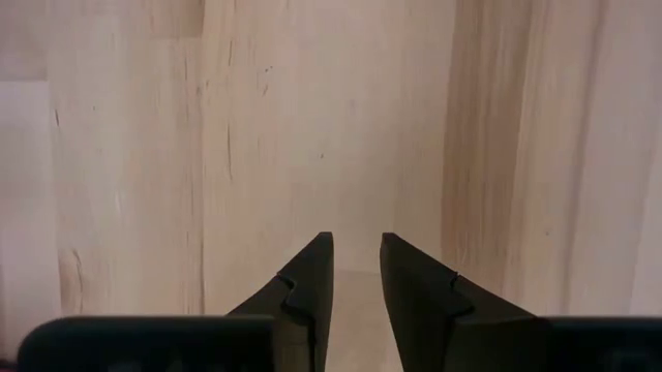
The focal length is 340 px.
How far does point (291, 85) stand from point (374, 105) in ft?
0.12

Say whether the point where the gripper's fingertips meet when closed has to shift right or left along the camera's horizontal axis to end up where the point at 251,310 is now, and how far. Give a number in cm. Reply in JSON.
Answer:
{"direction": "left", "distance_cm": 2.4}

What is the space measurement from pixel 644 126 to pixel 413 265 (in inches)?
4.36

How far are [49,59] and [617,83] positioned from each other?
259 mm

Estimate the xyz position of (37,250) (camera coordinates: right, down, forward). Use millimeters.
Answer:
(-165, 36, 190)

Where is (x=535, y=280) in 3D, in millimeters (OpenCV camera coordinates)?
(84, 38, 135)

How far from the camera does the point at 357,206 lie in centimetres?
14.8

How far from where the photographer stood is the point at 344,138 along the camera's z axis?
146mm

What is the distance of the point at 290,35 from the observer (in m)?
0.15

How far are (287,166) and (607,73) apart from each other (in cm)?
12.9

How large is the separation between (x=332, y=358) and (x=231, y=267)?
0.214 ft

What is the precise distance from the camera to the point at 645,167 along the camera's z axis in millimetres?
123

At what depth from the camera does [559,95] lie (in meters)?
0.13

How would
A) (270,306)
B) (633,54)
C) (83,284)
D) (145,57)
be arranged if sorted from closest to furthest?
1. (270,306)
2. (633,54)
3. (145,57)
4. (83,284)

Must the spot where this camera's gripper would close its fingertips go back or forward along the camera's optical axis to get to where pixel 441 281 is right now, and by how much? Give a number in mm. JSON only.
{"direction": "back", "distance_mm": 36}

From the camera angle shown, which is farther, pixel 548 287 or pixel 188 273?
pixel 188 273

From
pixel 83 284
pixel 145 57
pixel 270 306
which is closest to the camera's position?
pixel 270 306

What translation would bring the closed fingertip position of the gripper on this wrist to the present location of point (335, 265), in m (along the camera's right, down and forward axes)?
(-0.007, 0.017, 0.044)

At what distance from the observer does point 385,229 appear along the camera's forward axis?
0.480ft

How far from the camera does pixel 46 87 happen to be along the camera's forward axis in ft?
0.58

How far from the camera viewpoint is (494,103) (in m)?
0.13

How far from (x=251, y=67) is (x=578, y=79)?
5.18 inches

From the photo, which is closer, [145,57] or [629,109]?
[629,109]

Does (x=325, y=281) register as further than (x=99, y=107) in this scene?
No

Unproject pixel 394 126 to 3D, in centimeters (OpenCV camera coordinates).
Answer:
(2.8, -2.6, 14.1)

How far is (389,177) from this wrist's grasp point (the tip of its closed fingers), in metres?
0.04

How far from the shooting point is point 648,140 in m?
0.12
